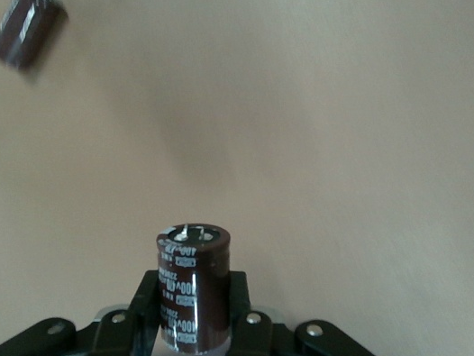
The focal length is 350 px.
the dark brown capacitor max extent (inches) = 2.0
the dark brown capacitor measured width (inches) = 1.0
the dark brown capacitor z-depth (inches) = 5.1
